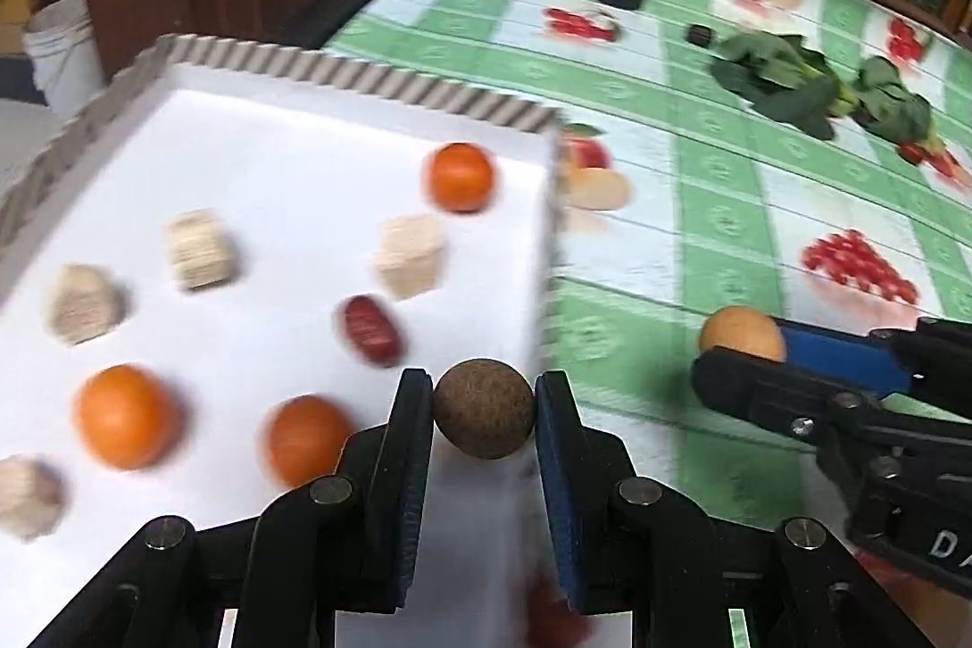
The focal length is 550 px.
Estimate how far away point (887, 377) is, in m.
0.13
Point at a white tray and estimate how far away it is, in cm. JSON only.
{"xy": [246, 132], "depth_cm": 26.1}
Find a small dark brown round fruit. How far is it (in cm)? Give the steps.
Position in the image: (485, 410)
Opposite edges: (483, 359), (483, 459)
Apparent size = 459 - 359 = 100 px
Real size ≈ 2.2 cm
Depth = focal length * real size / apparent size = 550 * 2.2 / 100 = 12.1 cm
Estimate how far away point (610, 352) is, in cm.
21.5
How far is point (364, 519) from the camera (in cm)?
7.7
